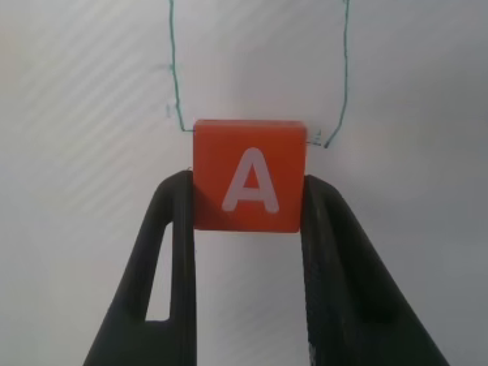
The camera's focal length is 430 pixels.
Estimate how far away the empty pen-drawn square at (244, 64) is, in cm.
14.3
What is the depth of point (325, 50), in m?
0.138
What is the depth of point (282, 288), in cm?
16.9
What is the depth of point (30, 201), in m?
0.166
